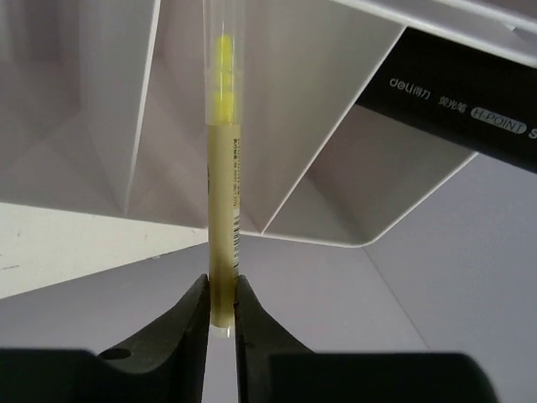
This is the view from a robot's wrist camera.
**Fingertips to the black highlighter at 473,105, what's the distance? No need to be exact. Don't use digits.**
one hundred millimetres

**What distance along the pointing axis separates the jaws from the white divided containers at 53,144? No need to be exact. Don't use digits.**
thirty-nine millimetres

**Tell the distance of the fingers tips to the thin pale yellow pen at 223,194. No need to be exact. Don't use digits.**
forty-four millimetres

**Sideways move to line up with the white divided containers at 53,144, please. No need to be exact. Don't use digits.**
sixty-six millimetres to the left

